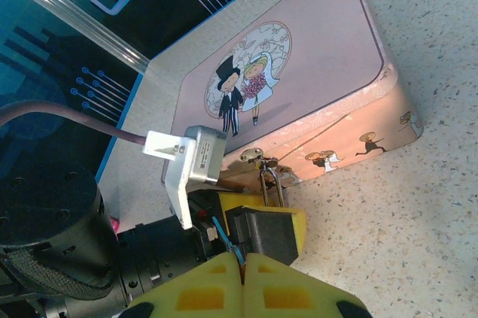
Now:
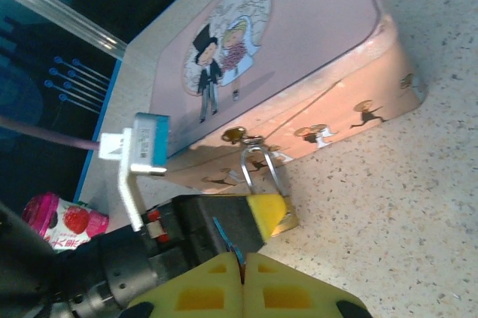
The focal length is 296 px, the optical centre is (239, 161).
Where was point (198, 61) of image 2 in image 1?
[220, 88]
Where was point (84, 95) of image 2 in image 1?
[105, 104]
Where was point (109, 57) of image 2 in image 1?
[131, 70]
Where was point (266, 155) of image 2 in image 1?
[276, 176]
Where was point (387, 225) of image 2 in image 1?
[375, 247]
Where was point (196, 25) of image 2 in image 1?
[220, 56]
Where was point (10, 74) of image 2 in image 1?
[41, 80]
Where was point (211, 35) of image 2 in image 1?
[234, 66]
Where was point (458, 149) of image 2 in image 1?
[440, 185]
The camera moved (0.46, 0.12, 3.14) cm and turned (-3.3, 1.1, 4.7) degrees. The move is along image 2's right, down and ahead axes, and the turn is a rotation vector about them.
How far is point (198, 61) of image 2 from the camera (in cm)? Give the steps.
Match in image 1: (220, 88)
Lens distortion: small
With the camera's turn undone = (220, 88) rotated by (3.3, -1.1, -4.7) degrees = (207, 72)
Disparity in y = 72 - 61 = 11 px
Pixels from centre = 72 - 161 = -89 px
Depth = (focal length * move down - pixels from centre * move ahead) / disparity = (296 * 0.12 - (-89) * 3.14) / 11 = (35.52 - (-279.46)) / 11 = 314.98 / 11 = 28.6 cm
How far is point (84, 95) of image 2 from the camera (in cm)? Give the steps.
Match in image 1: (105, 104)
Lens distortion: small
With the camera's turn undone = (105, 104) rotated by (3.3, -1.1, -4.7) degrees = (91, 97)
Disparity in x = 91 - 84 = 7 px, too small to triangulate
Depth ≈ 79.3 cm
